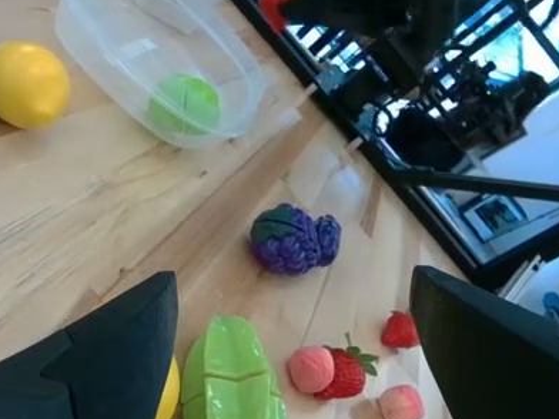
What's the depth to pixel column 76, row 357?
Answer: 6.3 cm
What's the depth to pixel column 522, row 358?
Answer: 7.0 cm
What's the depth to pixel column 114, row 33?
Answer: 37.1 cm
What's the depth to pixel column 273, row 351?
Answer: 30.2 cm
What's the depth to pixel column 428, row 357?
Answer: 10.0 cm
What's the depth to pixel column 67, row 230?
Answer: 23.5 cm
